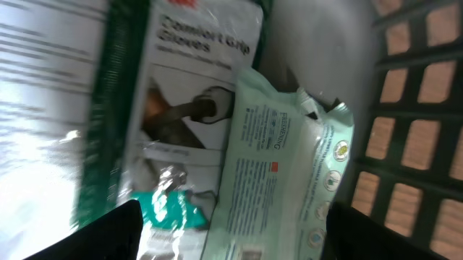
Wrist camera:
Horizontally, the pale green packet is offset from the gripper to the right.
